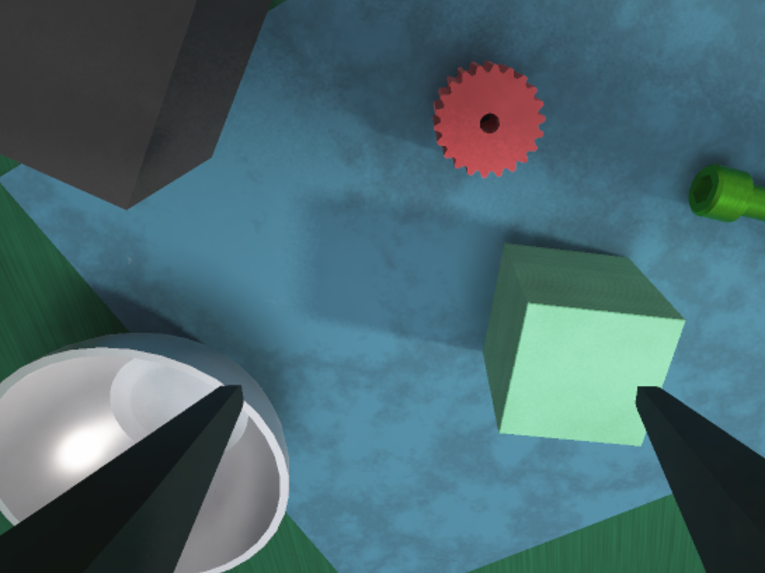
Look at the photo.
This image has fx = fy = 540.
Could you tell me how far to the left or right the gear near 499,132 is from the fingers?
1.9 centimetres right
Could you tell me how far to the left or right the bowl near 117,410 is from the fingers?
13.3 centimetres left
Could you tell me how far to the left or right the cube near 108,48 is from the fingers?
7.3 centimetres left
Could you tell me how far to the left or right the block near 576,344 is from the fingers?
4.2 centimetres right
